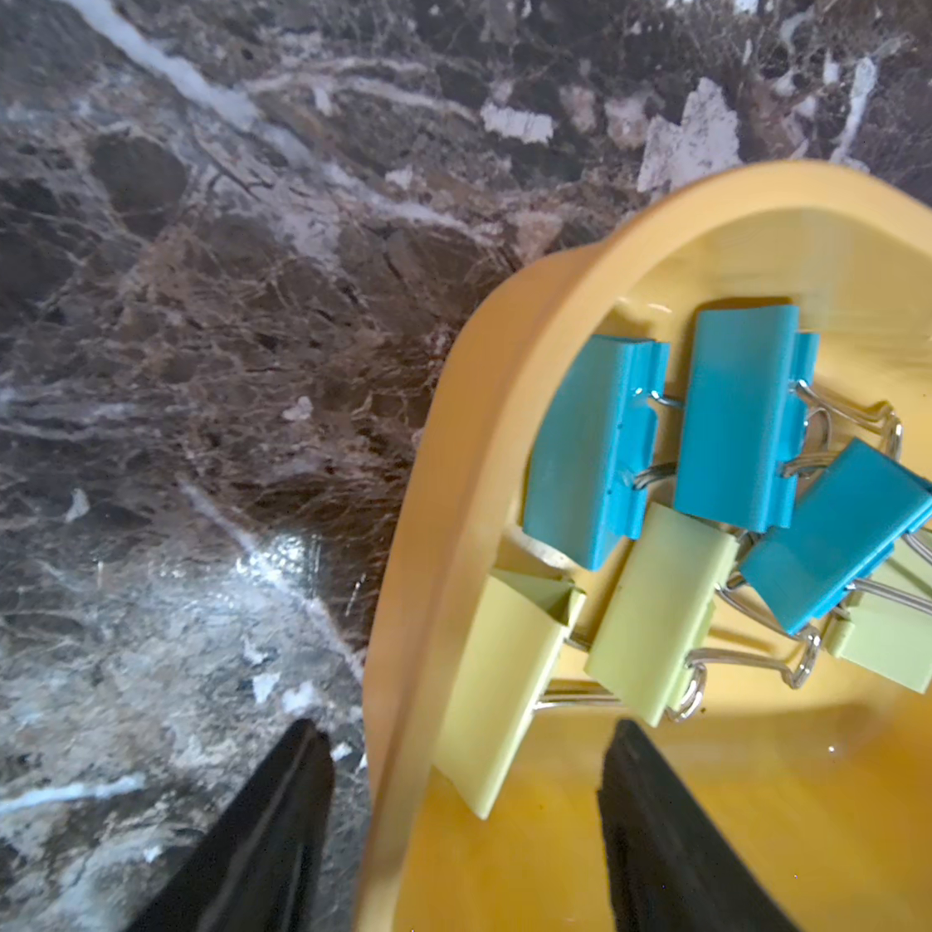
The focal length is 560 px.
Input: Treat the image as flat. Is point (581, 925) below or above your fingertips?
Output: Below.
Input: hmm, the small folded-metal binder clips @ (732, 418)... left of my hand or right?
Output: Right.
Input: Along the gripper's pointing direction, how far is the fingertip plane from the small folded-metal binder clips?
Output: Approximately 6.0 centimeters.
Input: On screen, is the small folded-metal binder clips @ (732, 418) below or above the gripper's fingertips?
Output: Above.
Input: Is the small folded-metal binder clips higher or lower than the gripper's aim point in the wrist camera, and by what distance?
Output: Up by 3.0 centimeters.
